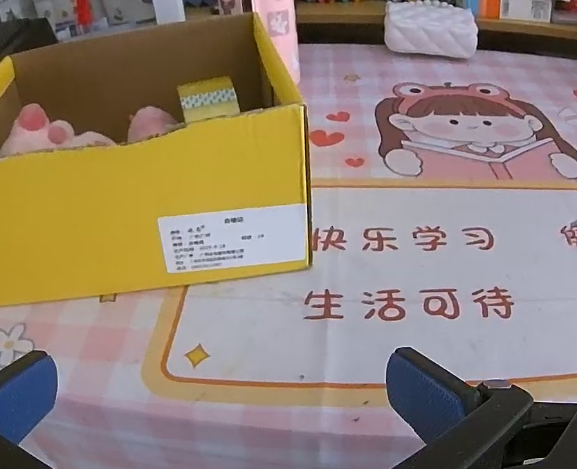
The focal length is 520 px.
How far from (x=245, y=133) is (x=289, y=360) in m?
0.126

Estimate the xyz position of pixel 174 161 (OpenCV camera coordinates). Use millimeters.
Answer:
(-61, -39, 270)

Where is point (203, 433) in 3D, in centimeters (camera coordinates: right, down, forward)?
(-4.3, 10.5, 25.5)

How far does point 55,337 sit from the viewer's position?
0.296 m

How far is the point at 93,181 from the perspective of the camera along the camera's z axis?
26.8 centimetres

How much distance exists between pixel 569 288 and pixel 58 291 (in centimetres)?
34.1

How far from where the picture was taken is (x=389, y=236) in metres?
0.360

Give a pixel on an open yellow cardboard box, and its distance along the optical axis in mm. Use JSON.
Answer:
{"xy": [124, 217], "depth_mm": 287}

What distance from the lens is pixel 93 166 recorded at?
262 millimetres

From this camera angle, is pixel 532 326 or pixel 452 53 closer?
pixel 532 326

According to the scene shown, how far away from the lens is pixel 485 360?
273 mm

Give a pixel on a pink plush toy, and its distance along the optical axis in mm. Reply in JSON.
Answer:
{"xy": [45, 129], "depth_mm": 356}

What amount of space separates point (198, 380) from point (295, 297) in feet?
0.267

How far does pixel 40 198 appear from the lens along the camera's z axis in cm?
26.9

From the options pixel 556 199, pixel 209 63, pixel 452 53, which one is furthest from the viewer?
pixel 452 53

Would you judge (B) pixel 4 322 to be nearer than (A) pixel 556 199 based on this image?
Yes

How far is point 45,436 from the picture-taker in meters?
0.284

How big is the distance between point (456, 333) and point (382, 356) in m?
0.048

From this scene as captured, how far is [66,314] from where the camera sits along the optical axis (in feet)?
1.019
